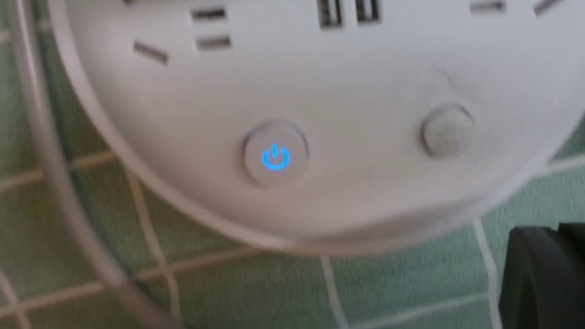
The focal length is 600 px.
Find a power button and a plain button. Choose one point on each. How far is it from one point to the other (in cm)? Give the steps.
Power button: at (275, 158), depth: about 14.3 cm
Plain button: at (447, 130), depth: about 14.6 cm
Gap across the image: about 4.2 cm
Depth gap = 14.6 - 14.3 = 0.3 cm
Total distance = sqrt(gap across the image^2 + depth gap^2) = sqrt(4.2^2 + 0.3^2) = 4.2 cm
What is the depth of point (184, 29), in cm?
13.6
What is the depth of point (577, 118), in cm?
15.1
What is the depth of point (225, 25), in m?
0.14
